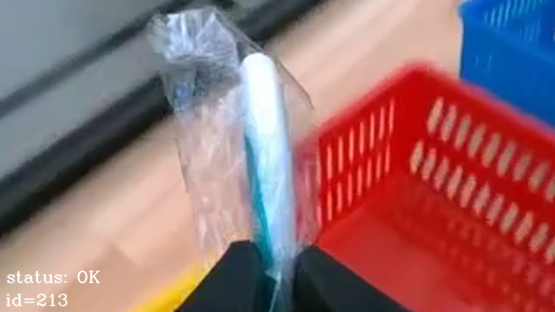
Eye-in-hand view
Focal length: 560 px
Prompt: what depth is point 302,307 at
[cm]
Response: About 9.2 cm

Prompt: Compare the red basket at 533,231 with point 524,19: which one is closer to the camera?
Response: The red basket at 533,231

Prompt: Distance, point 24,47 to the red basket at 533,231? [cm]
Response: About 179.0 cm

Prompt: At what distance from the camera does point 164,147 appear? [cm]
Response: About 28.9 cm

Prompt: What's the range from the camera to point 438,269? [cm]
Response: About 24.8 cm

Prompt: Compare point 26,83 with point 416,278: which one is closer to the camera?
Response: Point 416,278

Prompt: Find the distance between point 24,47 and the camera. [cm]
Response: About 173.1 cm

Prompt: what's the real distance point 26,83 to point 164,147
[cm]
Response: About 150.6 cm

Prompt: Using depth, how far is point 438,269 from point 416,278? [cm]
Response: About 1.2 cm

